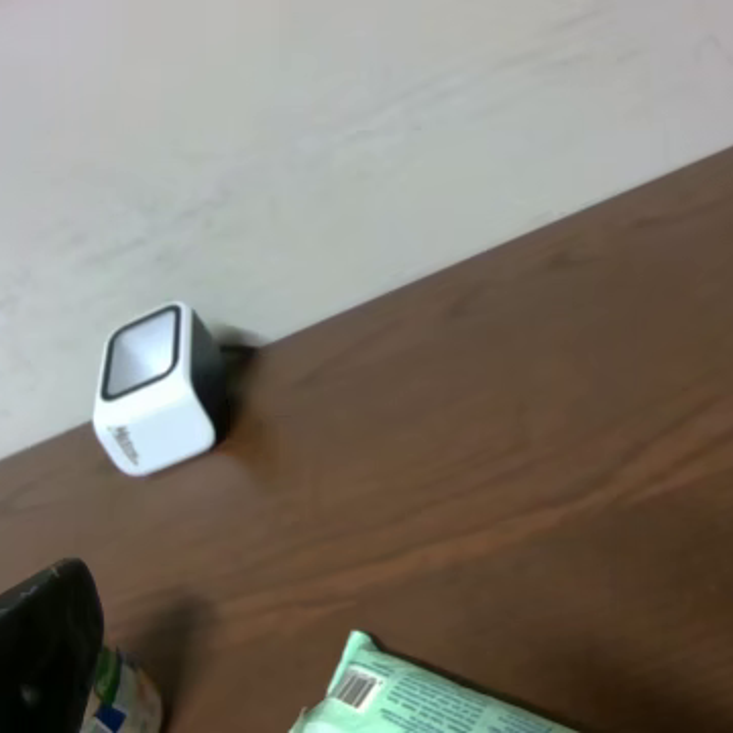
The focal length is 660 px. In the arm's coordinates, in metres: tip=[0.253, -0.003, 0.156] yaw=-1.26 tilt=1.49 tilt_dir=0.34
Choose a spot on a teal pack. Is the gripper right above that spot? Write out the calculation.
Teal pack: pixel (387, 699)
Where the gripper would land: below the image
Gap right in the image: about -0.071 m
Gap up in the image: about 0.089 m
Image right, in the arm's axes = (cos(yaw), sin(yaw)) = (cos(-1.26), sin(-1.26)) = (0.306, -0.952)
Image up, in the arm's axes = (-sin(yaw), cos(yaw)) = (0.952, 0.306)
Move = gap right * image right + gap up * image up = -0.071 * (0.306, -0.952) + 0.089 * (0.952, 0.306) = (0.063, 0.095) m
New position = tip + move = (0.253, -0.003) + (0.063, 0.095) = (0.316, 0.092) m
Length of the move = sqrt(0.063^2 + 0.095^2) = 0.114 m
Lined up (within 0.02 m)? 0.114 >= 0.02, so no
